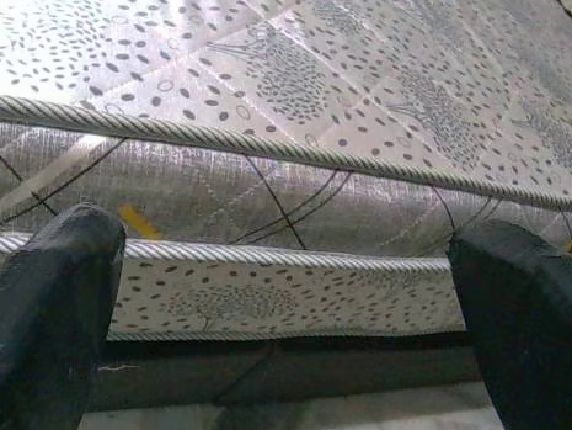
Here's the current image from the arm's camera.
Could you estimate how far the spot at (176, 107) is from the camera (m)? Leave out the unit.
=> 0.289
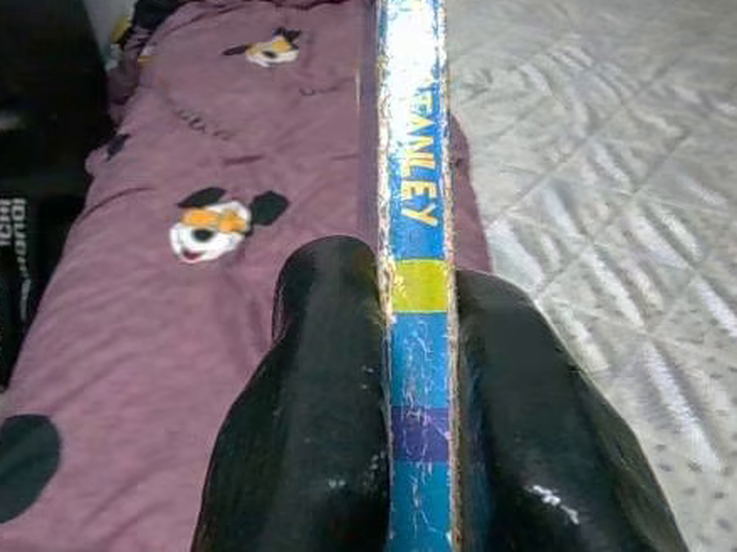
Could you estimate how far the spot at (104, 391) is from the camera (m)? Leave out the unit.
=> 0.528
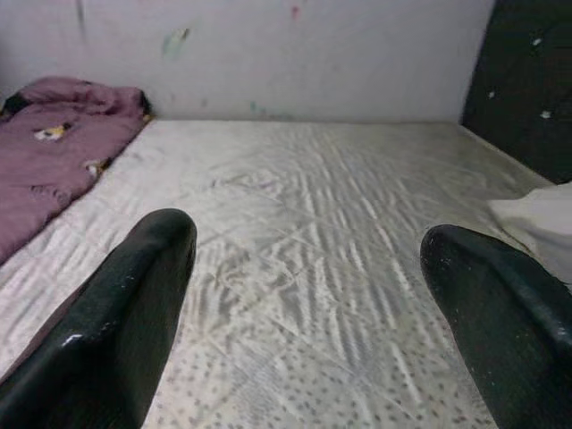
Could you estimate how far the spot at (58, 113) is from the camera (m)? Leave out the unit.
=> 1.249
